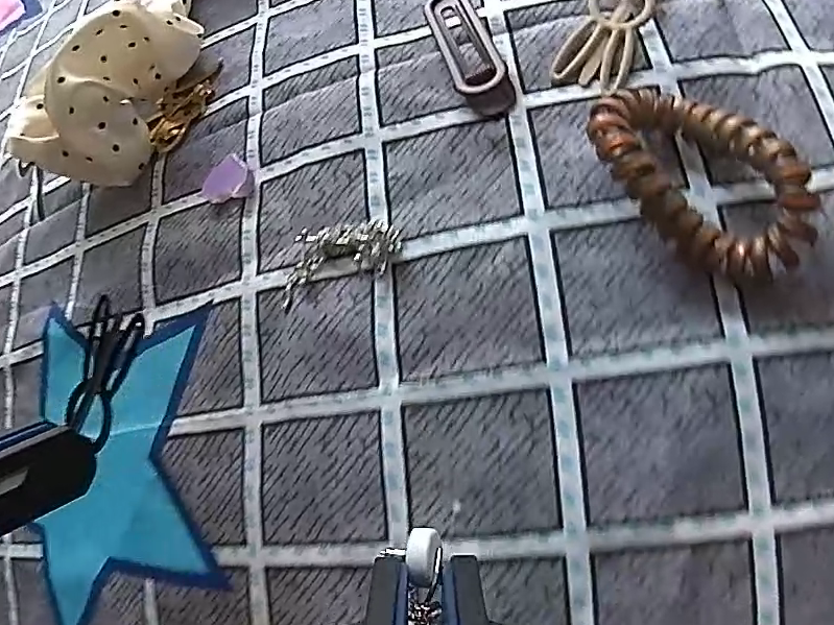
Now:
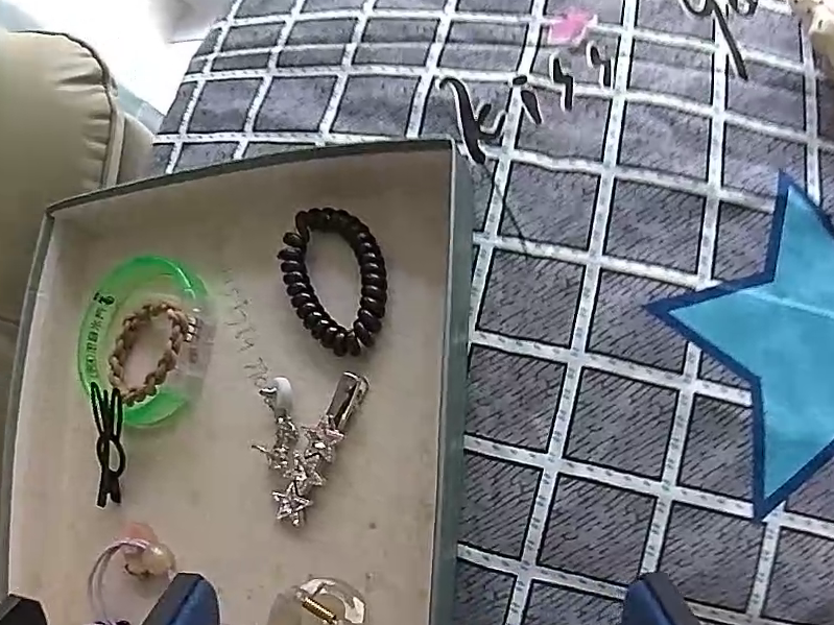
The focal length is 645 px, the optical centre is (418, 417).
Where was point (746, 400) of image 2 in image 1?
[38, 553]
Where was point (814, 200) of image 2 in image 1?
[68, 319]
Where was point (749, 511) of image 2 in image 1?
out of view
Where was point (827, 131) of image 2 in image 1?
[91, 227]
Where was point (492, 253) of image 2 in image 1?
out of view
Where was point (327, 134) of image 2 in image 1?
out of view
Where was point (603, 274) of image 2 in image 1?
out of view
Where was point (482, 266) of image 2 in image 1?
out of view
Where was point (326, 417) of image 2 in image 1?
out of view
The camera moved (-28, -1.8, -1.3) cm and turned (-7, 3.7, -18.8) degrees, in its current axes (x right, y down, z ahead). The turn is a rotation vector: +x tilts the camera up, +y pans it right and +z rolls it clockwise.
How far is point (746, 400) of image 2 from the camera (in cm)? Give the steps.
In image 1: (38, 553)
Lens distortion: too large to triangulate
Depth ≈ 21.2 cm
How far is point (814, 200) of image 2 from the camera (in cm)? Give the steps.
In image 1: (68, 319)
Lens distortion: too large to triangulate
Depth ≈ 21.1 cm
